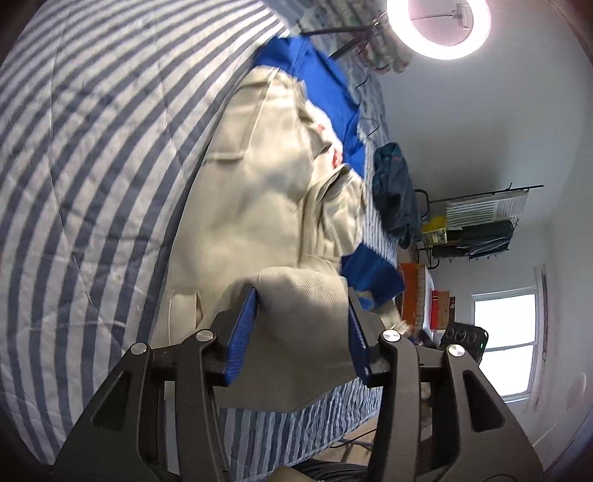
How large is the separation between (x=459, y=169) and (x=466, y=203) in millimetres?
363

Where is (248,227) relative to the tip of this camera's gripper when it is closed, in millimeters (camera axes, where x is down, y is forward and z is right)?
(-41, 70, -43)

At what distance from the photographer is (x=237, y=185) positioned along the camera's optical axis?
0.19m

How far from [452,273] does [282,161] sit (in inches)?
157.90

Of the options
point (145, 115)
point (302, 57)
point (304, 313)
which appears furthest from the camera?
point (302, 57)

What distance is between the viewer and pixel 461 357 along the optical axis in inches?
2.27

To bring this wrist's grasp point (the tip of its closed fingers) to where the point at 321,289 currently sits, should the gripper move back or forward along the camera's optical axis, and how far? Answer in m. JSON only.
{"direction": "back", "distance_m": 0.023}

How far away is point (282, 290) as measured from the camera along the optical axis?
108mm

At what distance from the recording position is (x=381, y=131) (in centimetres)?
91.1

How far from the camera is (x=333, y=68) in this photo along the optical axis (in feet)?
1.40

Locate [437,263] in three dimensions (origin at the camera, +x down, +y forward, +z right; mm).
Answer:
(472, 3337, 2385)

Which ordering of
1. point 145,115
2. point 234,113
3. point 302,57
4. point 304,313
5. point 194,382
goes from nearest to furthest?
point 194,382
point 304,313
point 145,115
point 234,113
point 302,57

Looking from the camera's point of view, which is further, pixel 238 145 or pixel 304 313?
pixel 238 145

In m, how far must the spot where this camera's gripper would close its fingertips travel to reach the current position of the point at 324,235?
0.18

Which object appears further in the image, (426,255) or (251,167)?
(426,255)

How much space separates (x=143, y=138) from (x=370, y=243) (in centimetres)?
47.2

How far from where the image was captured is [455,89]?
1094 mm

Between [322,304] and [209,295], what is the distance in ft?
0.32

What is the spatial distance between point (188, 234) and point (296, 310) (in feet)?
0.33

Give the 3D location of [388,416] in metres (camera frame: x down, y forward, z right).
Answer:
(0.048, 0.043, 0.024)

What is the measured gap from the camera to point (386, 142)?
0.93 metres

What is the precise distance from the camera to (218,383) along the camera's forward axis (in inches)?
2.39

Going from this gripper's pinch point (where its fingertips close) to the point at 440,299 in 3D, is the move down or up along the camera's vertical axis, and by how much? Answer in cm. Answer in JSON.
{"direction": "down", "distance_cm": 70.2}

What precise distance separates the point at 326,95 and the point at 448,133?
1733 millimetres

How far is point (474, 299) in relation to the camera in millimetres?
2841

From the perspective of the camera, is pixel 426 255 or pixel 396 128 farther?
pixel 426 255

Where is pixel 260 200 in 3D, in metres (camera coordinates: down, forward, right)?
(-0.033, 0.210, -0.034)
